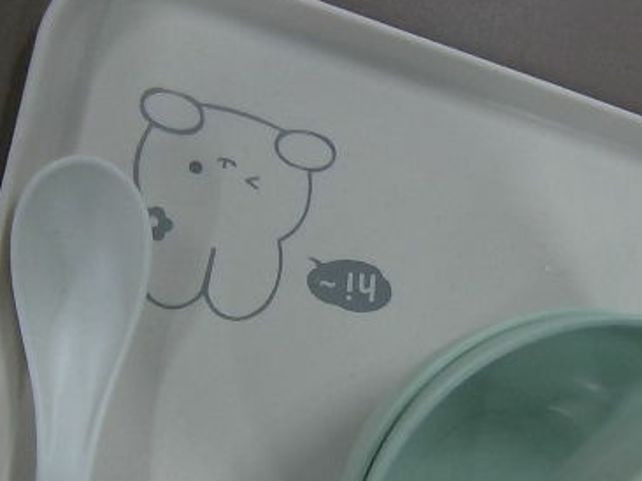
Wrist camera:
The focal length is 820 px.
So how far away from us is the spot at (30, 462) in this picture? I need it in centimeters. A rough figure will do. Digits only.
24
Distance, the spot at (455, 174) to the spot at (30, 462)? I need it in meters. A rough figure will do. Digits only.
0.16
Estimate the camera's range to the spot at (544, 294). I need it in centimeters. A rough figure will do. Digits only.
28
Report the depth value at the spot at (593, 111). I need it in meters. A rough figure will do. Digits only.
0.28
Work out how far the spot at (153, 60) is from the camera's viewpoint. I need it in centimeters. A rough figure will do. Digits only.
25
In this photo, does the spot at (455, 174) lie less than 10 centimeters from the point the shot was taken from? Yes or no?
no
